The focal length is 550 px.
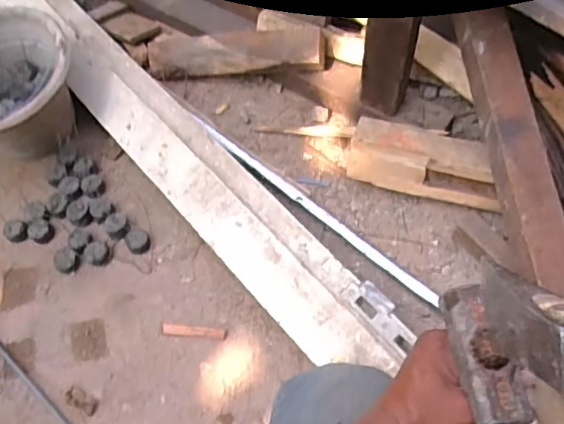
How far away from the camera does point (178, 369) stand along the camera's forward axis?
0.771 meters

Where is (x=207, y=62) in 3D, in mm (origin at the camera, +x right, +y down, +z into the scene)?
(-132, -264, 977)

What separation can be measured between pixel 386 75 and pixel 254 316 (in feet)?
1.328

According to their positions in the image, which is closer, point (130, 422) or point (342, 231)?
point (130, 422)

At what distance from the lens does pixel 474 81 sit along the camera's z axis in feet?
2.635

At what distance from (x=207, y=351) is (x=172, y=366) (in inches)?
2.06

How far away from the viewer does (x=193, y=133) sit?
881mm

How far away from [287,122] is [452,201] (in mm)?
310

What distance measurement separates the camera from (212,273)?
841 mm

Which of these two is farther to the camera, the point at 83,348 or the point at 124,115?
the point at 124,115

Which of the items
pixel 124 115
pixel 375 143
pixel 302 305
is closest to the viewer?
pixel 302 305

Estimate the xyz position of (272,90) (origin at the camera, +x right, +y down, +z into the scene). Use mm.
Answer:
(-17, -218, 998)

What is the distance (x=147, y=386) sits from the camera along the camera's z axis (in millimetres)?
763

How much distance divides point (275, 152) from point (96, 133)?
0.309 metres

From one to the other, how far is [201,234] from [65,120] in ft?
1.077

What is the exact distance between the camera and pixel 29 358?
0.785 meters

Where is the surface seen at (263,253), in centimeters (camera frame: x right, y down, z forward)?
(-2.5, 5.8, 77.1)

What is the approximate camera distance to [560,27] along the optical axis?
26.27 inches

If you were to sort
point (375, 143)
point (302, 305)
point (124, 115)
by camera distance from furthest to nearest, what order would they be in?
point (124, 115) → point (375, 143) → point (302, 305)

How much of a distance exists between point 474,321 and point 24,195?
720mm

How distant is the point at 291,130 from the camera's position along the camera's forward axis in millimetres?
953

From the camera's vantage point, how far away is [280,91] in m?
0.995
